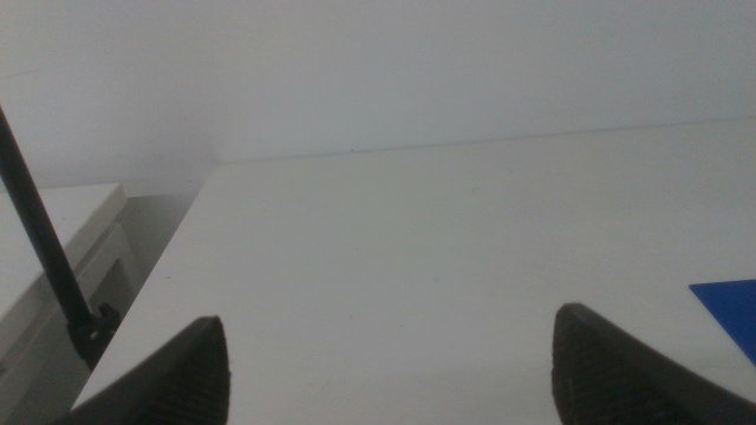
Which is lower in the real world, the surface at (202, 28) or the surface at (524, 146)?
It's the surface at (524, 146).
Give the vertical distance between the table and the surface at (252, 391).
It's 0 mm up.
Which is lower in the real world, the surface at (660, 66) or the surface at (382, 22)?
The surface at (660, 66) is lower.
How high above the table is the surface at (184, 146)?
Its height is 36 mm.
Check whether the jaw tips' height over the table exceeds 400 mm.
no
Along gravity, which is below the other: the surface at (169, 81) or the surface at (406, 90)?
The surface at (406, 90) is lower.
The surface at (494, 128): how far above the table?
Its height is 19 mm.
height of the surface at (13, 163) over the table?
It's 116 mm up.
